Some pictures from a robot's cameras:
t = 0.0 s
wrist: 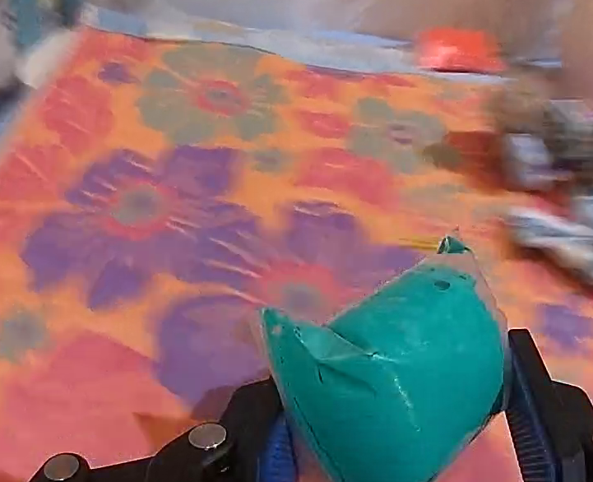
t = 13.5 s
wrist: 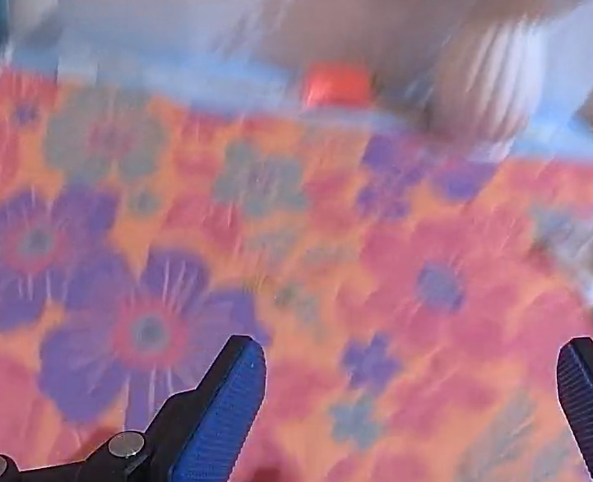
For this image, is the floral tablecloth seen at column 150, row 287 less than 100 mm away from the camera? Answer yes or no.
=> No
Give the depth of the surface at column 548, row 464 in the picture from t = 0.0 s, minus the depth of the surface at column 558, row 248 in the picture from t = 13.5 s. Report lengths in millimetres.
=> -254 mm
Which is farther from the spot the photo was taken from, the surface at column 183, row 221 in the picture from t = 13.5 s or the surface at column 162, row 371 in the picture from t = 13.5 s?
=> The surface at column 183, row 221 in the picture from t = 13.5 s
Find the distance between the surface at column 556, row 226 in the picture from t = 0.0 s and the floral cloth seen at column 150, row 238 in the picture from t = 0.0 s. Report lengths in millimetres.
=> 186 mm
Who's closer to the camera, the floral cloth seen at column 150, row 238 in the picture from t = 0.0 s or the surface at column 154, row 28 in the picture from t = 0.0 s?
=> The floral cloth seen at column 150, row 238 in the picture from t = 0.0 s
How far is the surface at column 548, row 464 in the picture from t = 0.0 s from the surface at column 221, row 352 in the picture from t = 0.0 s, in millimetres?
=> 127 mm
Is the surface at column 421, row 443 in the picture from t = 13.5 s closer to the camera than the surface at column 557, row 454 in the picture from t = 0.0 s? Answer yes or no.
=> No
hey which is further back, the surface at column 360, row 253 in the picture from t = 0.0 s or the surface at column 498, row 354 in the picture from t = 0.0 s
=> The surface at column 360, row 253 in the picture from t = 0.0 s
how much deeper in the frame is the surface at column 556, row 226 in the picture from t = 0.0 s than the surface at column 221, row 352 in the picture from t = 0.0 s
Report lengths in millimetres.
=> 37 mm
